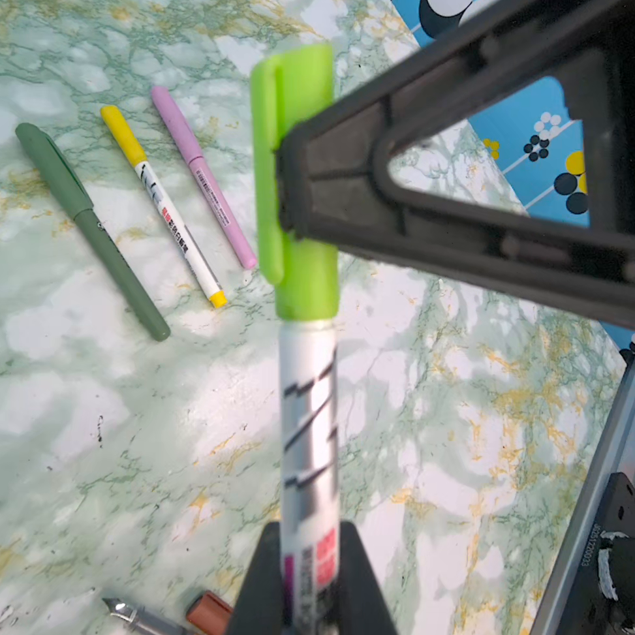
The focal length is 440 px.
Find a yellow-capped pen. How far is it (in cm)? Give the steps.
Pixel: (112, 115)
Endpoints: (107, 106), (222, 306)
Size in the image = sqrt((222 - 107)^2 + (306 - 106)^2) = 231 px
Real size: about 14.0 cm
Distance from the camera = focal length * real size / size in the image = 440 * 14.0 / 231 = 26.7 cm
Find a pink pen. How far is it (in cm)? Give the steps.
Pixel: (160, 94)
Endpoints: (156, 86), (253, 267)
Size in the image = sqrt((253 - 156)^2 + (267 - 86)^2) = 205 px
Real size: about 13.8 cm
Distance from the camera = focal length * real size / size in the image = 440 * 13.8 / 205 = 29.6 cm
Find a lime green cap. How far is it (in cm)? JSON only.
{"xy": [290, 80], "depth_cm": 6.6}
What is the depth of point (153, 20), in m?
0.343
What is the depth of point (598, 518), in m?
0.401
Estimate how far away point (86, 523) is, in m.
0.203
